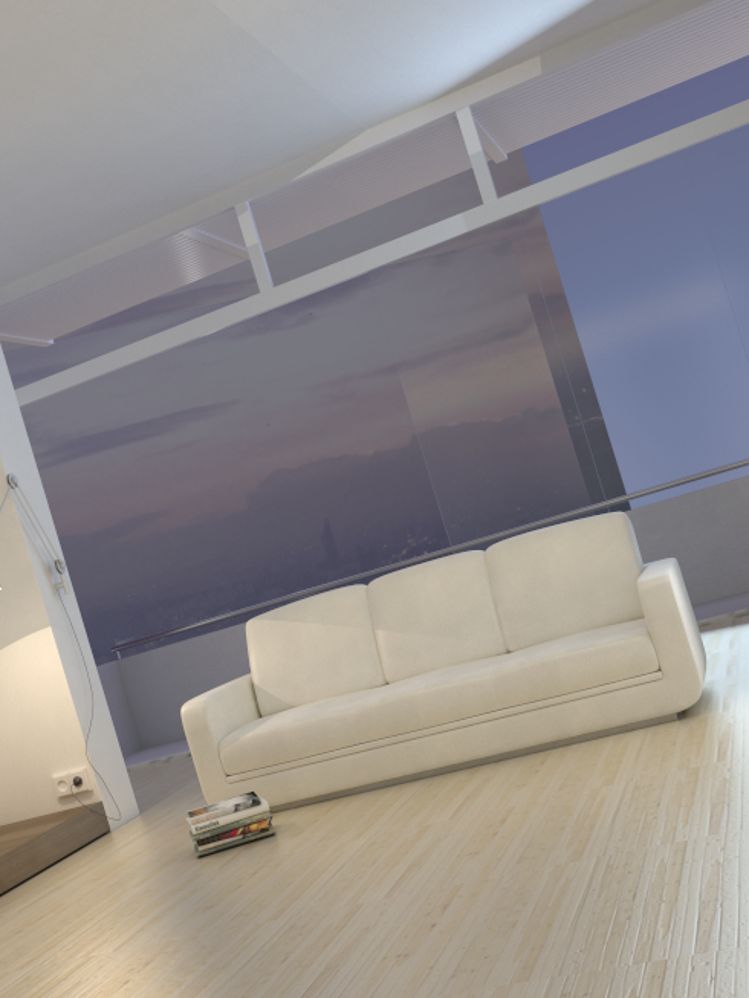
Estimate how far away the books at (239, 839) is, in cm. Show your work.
Edge pixels: (194, 849), (272, 824)
Actual size ≈ 33.1 cm
Size in pixels = √((272 − 194)² + (849 − 824)²) = 82 px
Focal length ≈ 1360 px
Distance = focal length × actual size / size in pixels = 1360 × 33.1 / 82 = 549.0 cm
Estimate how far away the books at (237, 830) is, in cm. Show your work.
Edge pixels: (195, 843), (270, 818)
Actual size ≈ 31.7 cm
Size in pixels = √((270 − 195)² + (843 − 818)²) = 79 px
Distance = focal length × actual size / size in pixels = 1360 × 31.7 / 79 = 545.7 cm
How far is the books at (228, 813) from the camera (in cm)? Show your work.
Edge pixels: (188, 825), (268, 803)
Actual size ≈ 33.9 cm
Size in pixels = √((268 − 188)² + (825 − 803)²) = 83 px
Distance = focal length × actual size / size in pixels = 1360 × 33.9 / 83 = 555.5 cm
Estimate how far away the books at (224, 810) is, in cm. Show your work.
Edge pixels: (188, 819), (258, 797)
Actual size ≈ 29.6 cm
Size in pixels = √((258 − 188)² + (819 − 797)²) = 73 px
Distance = focal length × actual size / size in pixels = 1360 × 29.6 / 73 = 551.5 cm
